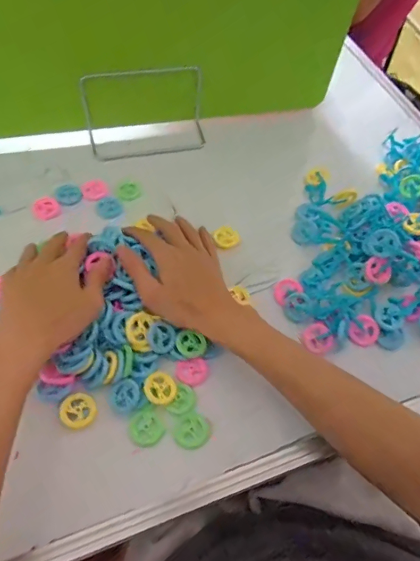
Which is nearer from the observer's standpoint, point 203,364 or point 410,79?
point 203,364

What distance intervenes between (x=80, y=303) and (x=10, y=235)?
0.168 meters

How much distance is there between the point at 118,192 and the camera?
1.690 feet

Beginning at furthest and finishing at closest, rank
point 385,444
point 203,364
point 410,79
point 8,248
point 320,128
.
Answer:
point 410,79
point 320,128
point 8,248
point 203,364
point 385,444

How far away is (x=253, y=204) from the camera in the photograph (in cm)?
63.4

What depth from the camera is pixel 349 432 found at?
1.165 ft

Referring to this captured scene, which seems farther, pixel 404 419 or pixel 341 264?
pixel 341 264

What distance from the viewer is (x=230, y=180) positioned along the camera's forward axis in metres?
0.631

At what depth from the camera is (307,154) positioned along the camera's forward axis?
2.003ft

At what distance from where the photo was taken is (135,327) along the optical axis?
0.394m

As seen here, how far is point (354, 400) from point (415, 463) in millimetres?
63

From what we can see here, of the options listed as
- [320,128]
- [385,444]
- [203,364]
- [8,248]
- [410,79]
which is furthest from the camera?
[410,79]

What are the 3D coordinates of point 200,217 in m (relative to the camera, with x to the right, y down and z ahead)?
(-0.015, -0.094, 0.644)

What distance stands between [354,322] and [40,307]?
0.300m

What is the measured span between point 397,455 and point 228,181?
1.400 ft

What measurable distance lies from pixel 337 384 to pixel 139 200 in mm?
304

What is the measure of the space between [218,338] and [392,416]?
0.158 meters

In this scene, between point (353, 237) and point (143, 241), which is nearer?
point (143, 241)

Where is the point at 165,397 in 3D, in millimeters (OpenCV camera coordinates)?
(-40, 105, 382)

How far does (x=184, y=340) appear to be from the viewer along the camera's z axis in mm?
410

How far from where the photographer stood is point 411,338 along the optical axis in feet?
1.438

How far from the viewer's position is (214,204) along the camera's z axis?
25.23 inches

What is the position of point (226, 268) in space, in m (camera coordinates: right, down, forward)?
(0.025, -0.018, 0.652)
